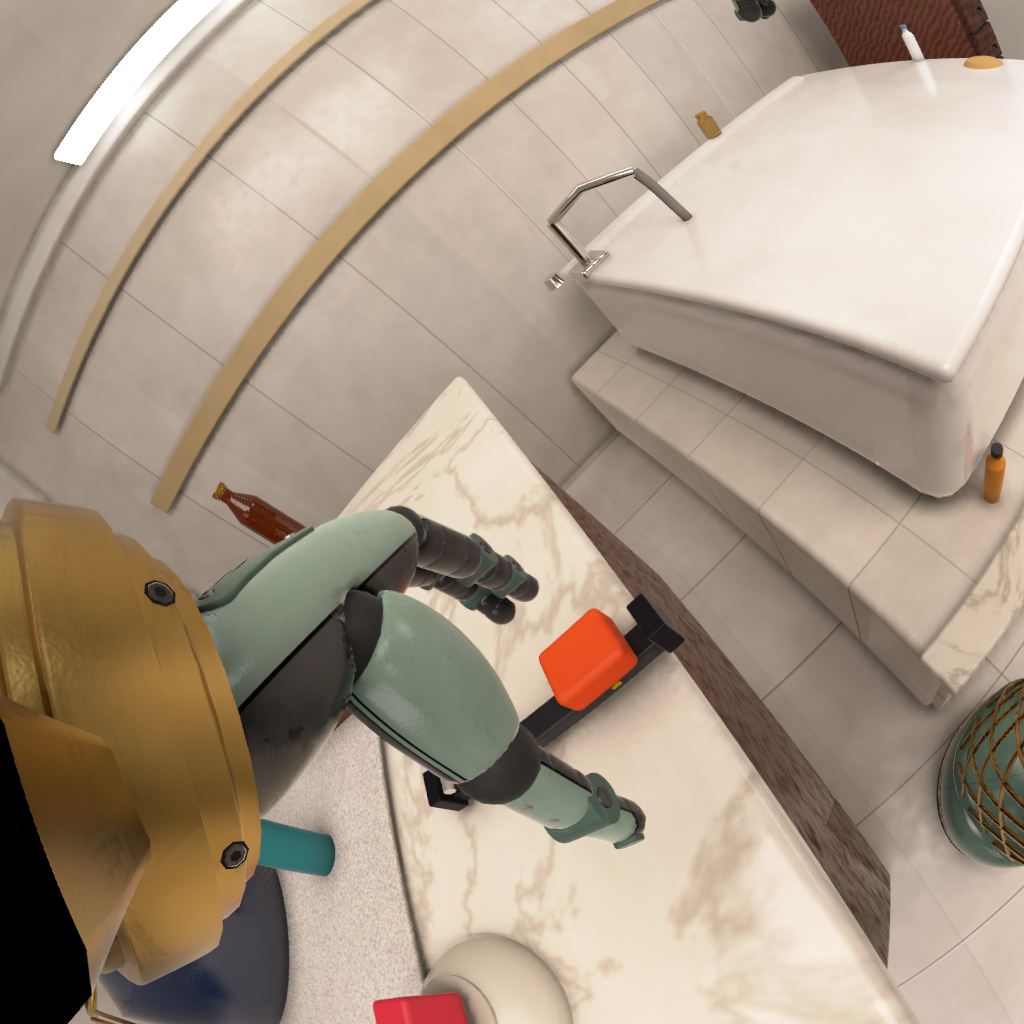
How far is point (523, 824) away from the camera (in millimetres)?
318

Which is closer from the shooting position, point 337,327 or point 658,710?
point 658,710

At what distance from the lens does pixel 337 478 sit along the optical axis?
6.161ft

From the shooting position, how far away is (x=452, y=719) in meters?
0.074

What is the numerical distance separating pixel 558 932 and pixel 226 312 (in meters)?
1.918

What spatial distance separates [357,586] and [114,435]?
2173 mm

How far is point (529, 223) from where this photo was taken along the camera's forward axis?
156.6 centimetres

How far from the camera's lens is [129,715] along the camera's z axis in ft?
0.090

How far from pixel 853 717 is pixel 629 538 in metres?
1.054

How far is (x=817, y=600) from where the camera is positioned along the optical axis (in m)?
1.093

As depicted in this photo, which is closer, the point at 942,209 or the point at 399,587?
the point at 399,587

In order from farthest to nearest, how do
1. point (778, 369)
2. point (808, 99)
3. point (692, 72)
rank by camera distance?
point (692, 72) > point (808, 99) > point (778, 369)

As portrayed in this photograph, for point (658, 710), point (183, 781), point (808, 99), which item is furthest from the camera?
point (808, 99)

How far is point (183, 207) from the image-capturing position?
113.7 cm

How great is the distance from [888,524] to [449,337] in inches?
62.37

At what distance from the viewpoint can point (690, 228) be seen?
3.336 ft

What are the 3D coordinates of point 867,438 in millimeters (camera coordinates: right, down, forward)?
(685, -142, 706)

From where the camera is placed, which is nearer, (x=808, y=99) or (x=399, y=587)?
(x=399, y=587)

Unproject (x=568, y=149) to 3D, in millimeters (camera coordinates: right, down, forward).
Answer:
(223, -1428, 1433)

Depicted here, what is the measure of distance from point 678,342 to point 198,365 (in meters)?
1.713

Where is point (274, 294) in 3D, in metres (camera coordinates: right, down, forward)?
(-0.855, -0.783, 1.396)

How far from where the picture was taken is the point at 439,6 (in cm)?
98.0

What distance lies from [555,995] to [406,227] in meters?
1.915
